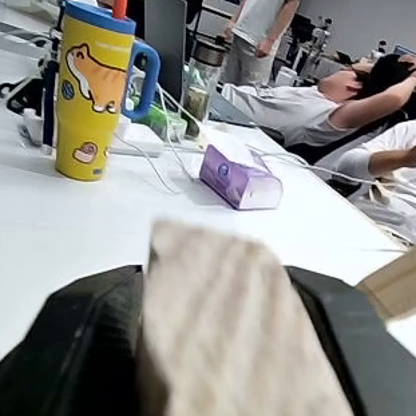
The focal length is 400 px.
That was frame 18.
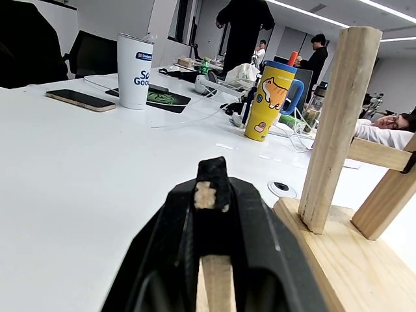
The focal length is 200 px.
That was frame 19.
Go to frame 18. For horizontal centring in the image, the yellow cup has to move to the right.
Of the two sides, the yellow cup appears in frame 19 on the right.
